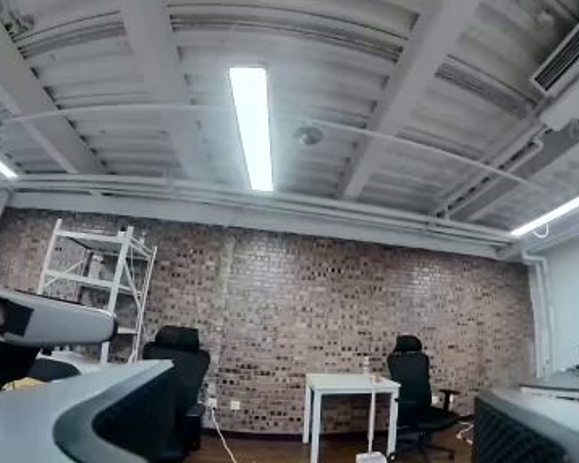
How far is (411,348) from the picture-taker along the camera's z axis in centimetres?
212.4

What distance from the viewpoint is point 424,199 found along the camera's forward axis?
9.357 ft

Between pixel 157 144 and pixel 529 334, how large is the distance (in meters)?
5.691

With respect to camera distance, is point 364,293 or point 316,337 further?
point 364,293

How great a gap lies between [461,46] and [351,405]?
3.261 m

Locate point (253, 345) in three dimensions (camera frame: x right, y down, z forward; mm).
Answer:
(-392, 1167, 2346)

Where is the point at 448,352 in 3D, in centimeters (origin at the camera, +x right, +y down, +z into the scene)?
(195.5, 147.4, 241.0)

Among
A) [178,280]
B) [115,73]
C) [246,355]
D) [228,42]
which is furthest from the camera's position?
[178,280]

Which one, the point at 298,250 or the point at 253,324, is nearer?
the point at 253,324

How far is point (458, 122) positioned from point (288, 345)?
8.717 ft

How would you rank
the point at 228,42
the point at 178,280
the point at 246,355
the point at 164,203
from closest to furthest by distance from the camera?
the point at 228,42 < the point at 246,355 < the point at 178,280 < the point at 164,203

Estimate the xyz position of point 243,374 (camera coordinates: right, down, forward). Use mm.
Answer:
(-494, 1438, 2221)

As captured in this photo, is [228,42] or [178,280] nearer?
[228,42]

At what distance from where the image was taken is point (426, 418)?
151.4 centimetres

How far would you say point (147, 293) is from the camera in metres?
2.453

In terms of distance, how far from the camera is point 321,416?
2.096m

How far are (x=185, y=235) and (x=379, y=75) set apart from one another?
2482 mm

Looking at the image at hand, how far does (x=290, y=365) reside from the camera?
229.3 centimetres

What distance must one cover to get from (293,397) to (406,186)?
2.668m

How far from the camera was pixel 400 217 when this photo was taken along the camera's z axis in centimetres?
269.6

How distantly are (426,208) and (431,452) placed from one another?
113.16 inches

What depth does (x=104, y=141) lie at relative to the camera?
240.7cm

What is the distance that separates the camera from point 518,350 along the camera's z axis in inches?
95.36
